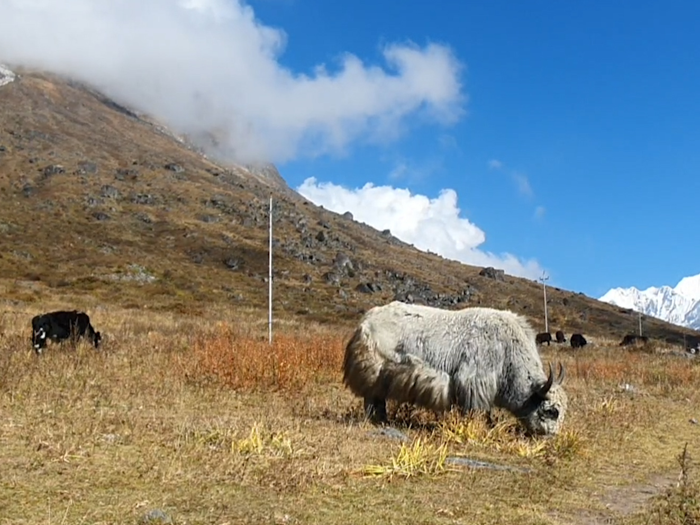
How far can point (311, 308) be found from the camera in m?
58.6

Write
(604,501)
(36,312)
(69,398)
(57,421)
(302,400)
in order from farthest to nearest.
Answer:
(36,312) → (302,400) → (69,398) → (57,421) → (604,501)

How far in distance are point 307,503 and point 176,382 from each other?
7.46 metres

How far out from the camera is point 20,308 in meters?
32.9

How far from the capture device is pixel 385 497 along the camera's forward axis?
658 cm

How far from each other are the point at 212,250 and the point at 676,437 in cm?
7026

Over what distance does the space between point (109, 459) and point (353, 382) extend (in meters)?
4.92

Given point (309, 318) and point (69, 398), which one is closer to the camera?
point (69, 398)

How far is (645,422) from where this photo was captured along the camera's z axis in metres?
12.3

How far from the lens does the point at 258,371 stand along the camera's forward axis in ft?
45.5

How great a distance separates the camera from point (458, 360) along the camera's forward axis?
10.9 m

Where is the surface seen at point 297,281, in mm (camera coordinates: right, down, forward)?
(-5476, 2043, 73622)

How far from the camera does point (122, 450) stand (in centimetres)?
767

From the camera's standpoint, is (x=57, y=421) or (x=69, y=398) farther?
(x=69, y=398)

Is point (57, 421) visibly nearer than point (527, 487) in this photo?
No

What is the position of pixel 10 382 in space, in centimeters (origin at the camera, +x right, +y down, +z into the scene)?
(-530, 188, 1131)

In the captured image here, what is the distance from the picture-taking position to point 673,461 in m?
9.36

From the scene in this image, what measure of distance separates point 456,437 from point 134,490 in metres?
4.66

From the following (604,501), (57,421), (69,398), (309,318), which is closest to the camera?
(604,501)

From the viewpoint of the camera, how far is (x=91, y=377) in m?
13.0

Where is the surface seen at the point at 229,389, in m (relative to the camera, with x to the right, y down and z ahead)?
(-2.21, 2.35, 13.05)

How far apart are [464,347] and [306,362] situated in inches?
245

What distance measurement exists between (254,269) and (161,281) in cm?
1654
